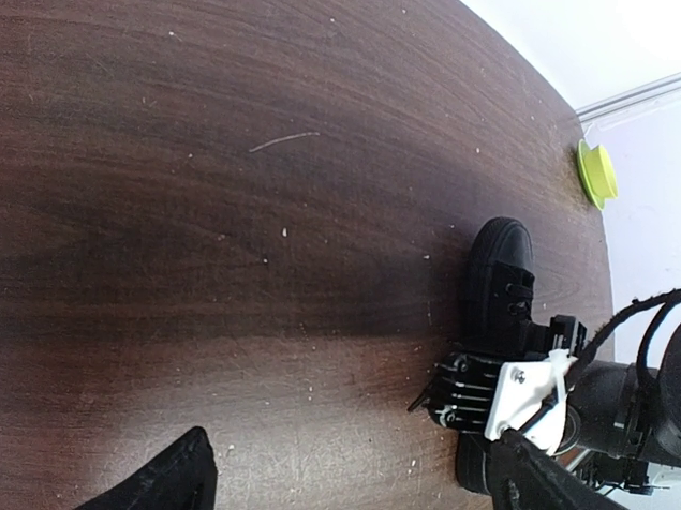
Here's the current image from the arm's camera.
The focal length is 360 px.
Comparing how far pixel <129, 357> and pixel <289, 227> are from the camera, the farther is pixel <289, 227>.
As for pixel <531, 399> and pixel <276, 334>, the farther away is pixel <276, 334>.
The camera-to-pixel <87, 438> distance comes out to 129 mm.
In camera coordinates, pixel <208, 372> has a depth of 173 mm.
